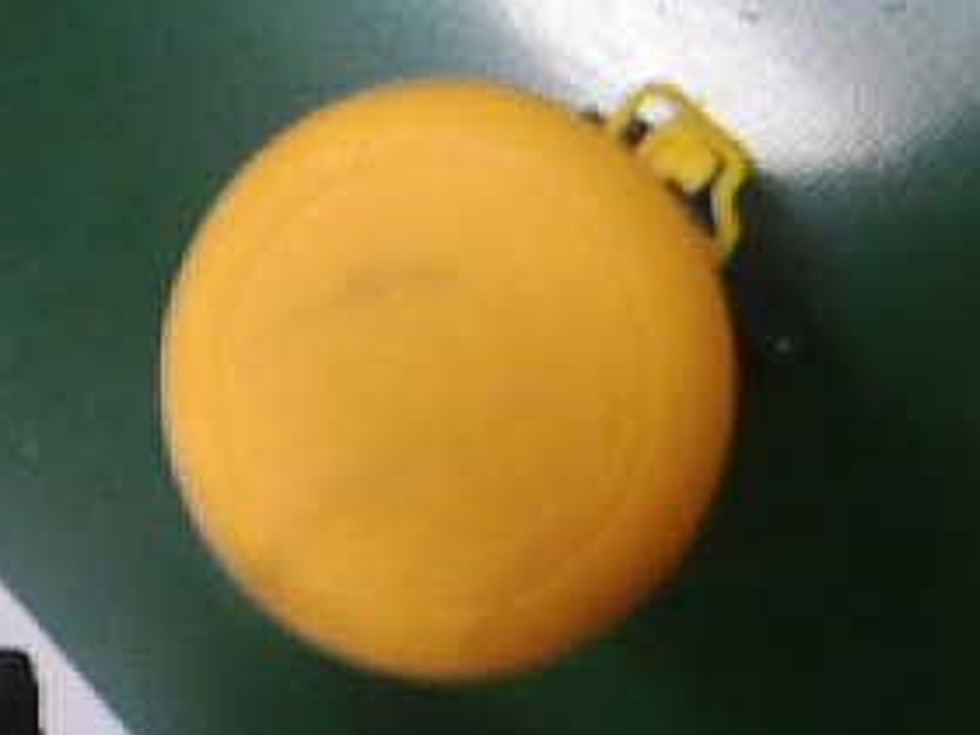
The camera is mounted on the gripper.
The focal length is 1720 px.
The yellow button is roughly 3.9 centimeters across.
